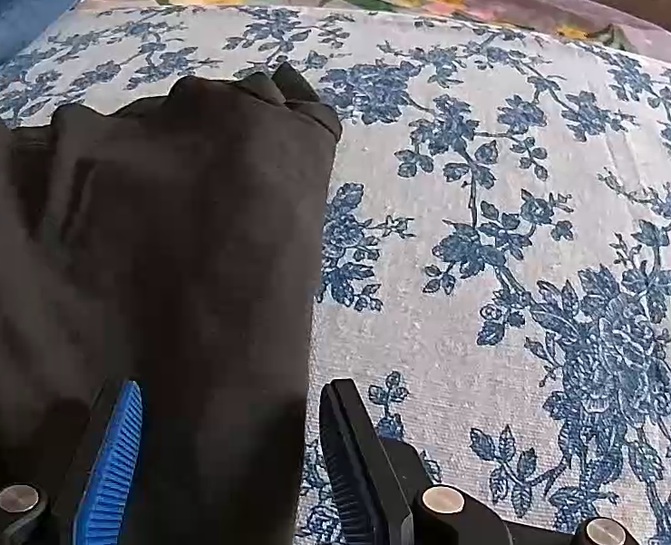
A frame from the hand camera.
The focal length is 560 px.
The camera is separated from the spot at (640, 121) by 26.4 centimetres.
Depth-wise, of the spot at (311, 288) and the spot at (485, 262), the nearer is the spot at (311, 288).
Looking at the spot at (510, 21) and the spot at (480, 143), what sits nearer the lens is the spot at (480, 143).
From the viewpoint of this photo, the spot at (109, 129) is 21.4 centimetres away.
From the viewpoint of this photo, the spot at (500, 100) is 26.8 centimetres away.
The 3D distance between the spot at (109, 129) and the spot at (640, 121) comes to 26.6 centimetres.
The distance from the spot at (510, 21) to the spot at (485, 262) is 109.5 centimetres.
